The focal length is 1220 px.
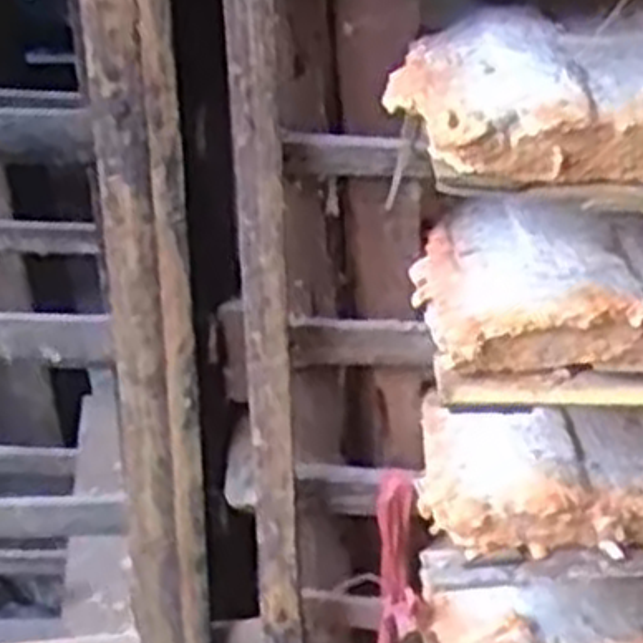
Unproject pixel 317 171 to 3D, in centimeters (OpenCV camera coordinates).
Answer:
(-0.1, -6.1, 50.5)

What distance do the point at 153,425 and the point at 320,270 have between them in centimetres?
10.4

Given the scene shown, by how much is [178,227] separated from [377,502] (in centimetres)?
15.8

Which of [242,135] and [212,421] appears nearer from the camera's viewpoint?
[242,135]

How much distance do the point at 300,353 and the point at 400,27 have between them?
14.7cm

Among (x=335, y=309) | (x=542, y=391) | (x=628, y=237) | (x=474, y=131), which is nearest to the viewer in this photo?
(x=474, y=131)

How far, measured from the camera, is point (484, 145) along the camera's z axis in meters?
0.406

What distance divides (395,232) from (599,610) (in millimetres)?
196

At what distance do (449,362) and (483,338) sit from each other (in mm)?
15

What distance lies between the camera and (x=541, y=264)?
0.482 meters

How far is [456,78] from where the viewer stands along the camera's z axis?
427mm

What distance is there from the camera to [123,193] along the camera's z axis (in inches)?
20.35

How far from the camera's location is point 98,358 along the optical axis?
0.560 m

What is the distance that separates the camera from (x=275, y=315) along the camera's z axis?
516mm

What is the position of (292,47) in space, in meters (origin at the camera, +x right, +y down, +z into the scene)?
(-0.011, -0.106, 0.482)

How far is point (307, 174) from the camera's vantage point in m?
0.506

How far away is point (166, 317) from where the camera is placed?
1.766 feet

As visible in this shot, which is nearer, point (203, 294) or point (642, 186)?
point (642, 186)

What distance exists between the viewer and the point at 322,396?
0.562 m

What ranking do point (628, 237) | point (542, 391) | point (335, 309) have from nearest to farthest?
point (542, 391)
point (628, 237)
point (335, 309)

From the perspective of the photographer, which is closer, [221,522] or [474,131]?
[474,131]

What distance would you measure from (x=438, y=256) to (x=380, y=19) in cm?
9.7

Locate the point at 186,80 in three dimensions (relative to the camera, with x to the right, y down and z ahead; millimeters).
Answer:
(-51, -93, 484)
